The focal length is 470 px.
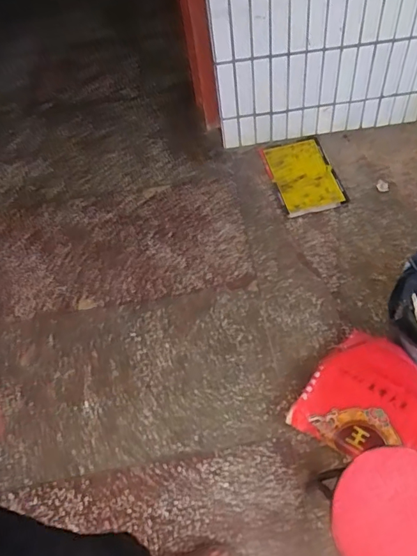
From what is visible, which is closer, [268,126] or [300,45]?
[300,45]

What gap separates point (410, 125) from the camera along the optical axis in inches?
74.79

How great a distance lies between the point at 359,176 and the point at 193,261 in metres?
0.734

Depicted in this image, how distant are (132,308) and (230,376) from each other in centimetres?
40.6

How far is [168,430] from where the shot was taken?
1.394m

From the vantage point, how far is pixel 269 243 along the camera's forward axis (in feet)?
5.523

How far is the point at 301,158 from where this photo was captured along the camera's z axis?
1878mm

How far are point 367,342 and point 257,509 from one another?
0.534 m

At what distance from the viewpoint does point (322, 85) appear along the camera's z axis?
171.7 cm

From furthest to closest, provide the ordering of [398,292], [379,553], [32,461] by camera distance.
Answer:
[32,461]
[398,292]
[379,553]

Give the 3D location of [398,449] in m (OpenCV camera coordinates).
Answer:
(0.422, 0.376, 1.032)

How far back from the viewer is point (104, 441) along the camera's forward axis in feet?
4.600

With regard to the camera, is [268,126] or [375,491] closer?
[375,491]

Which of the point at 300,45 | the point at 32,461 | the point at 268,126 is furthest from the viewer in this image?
the point at 268,126

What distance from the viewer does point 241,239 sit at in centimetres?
171.9

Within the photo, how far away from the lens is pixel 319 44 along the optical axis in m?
1.557

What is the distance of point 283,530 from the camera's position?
4.054 feet

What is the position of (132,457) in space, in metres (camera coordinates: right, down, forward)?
(-0.201, 0.488, 1.367)

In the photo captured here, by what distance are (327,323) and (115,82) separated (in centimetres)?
148.9

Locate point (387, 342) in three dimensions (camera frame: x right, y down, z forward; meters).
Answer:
(0.522, 0.186, 1.339)

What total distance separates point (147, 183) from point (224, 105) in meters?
0.434

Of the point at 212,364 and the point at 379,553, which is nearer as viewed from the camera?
the point at 379,553

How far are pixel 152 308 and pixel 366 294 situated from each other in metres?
0.710
